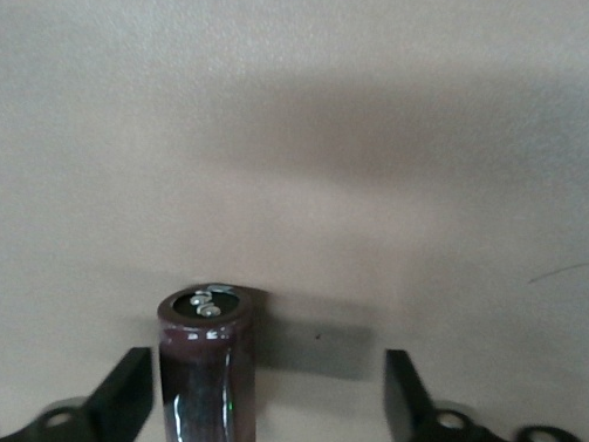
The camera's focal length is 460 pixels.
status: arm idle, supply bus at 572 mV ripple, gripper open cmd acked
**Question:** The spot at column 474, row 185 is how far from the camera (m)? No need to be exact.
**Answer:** 0.14 metres

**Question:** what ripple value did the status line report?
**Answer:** 572 mV

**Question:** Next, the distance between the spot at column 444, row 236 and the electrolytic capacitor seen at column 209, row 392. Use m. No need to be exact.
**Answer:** 0.09 metres

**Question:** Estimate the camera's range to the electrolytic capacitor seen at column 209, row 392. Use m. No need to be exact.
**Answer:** 0.14 metres

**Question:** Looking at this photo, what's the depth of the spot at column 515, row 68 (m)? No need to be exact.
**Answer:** 0.13 metres

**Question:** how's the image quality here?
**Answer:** Soft and a bit grainy, with dim, uneven lighting

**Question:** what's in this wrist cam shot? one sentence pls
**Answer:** A dark, shiny cylindrical part that looks like an electrolytic capacitor stands on a plain pale surface, with black gripper fingers on either side at the bottom of the frame.

